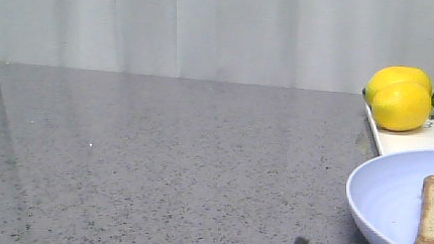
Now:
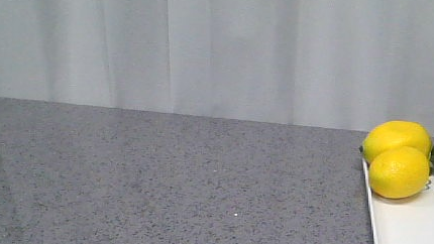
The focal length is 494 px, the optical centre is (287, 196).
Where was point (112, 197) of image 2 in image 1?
[121, 124]
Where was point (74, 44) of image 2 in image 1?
[84, 9]
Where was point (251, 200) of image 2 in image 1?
[258, 130]
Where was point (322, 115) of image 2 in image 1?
[324, 79]
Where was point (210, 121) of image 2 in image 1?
[215, 84]
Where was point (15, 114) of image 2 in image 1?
[25, 75]
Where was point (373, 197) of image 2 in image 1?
[377, 130]
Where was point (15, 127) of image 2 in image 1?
[25, 82]
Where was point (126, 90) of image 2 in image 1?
[134, 54]
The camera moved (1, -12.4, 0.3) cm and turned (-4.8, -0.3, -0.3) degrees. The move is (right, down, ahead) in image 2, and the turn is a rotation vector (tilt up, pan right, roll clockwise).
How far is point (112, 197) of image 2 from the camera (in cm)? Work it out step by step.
Match in image 1: (121, 124)
Lens distortion: small
Corrected for the turn = (121, 124) rotated by (4.8, 0.3, 0.3) degrees = (122, 80)
Parallax in y = 80 - 197 = -117 px
Pixels from centre = 80 - 196 = -116 px
Depth = (focal length * move down - pixels from centre * move ahead) / parallax = (494 * (-12.4) - (-116) * 0.3) / (-117) = (-6125.6 - (-34.8)) / (-117) = -6090.8 / (-117) = 52.1 cm
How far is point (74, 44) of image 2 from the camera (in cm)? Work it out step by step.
Match in image 1: (84, 9)
Lens distortion: small
Corrected for the turn = (84, 9) rotated by (4.8, 0.3, 0.3) degrees = (81, -41)
Parallax in y = -41 - 44 = -85 px
Pixels from centre = -41 - 196 = -237 px
Depth = (focal length * move down - pixels from centre * move ahead) / parallax = (494 * (-12.4) - (-237) * 0.3) / (-85) = (-6125.6 - (-71.1)) / (-85) = -6054.5 / (-85) = 71.2 cm
